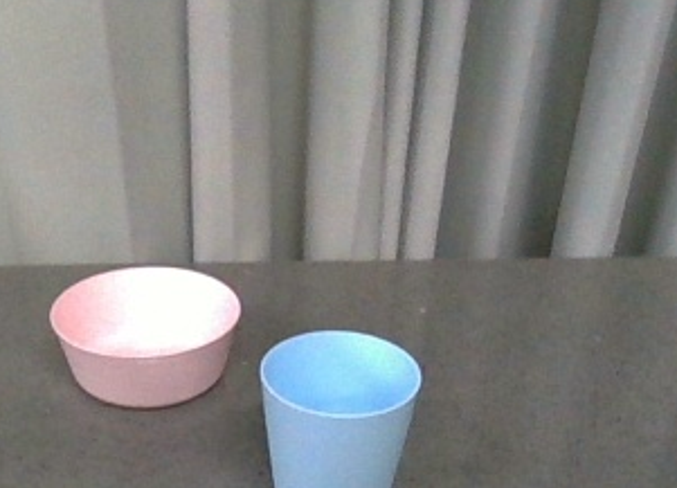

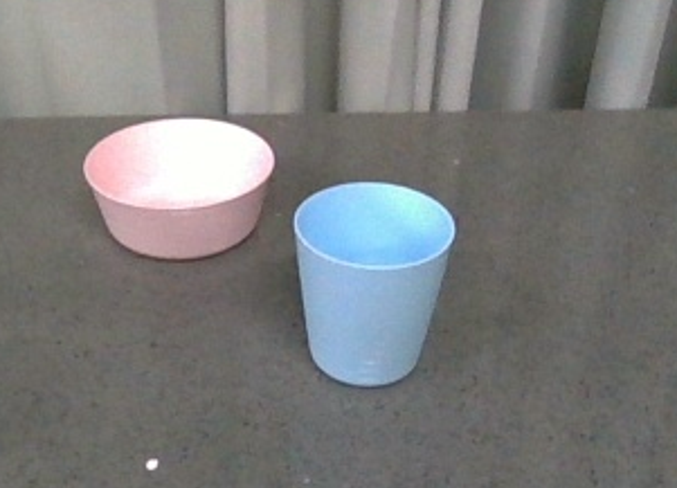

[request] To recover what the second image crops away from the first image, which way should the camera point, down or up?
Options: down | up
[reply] up
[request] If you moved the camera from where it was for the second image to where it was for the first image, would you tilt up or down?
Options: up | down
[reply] up
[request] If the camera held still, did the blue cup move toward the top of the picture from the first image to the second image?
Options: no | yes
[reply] yes
